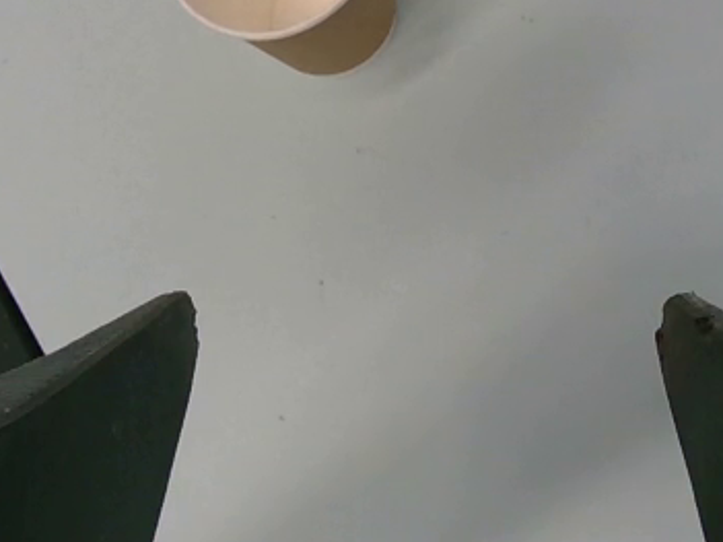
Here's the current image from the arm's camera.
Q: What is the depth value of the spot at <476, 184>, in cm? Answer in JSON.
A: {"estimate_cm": 36.6}
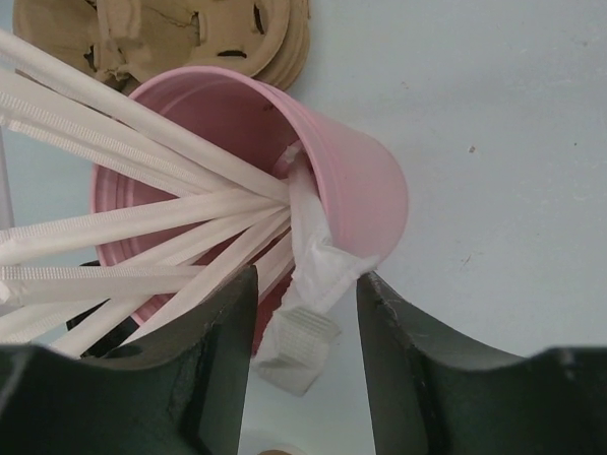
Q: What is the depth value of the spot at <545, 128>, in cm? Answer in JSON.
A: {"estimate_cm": 22.9}
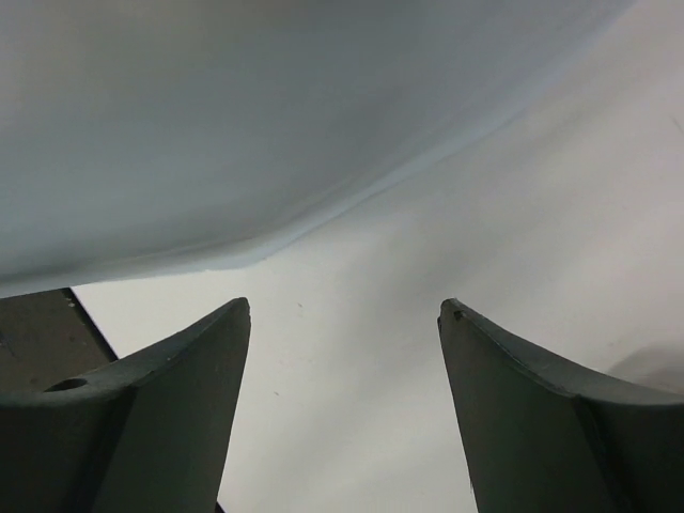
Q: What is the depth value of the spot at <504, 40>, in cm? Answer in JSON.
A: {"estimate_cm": 25.0}
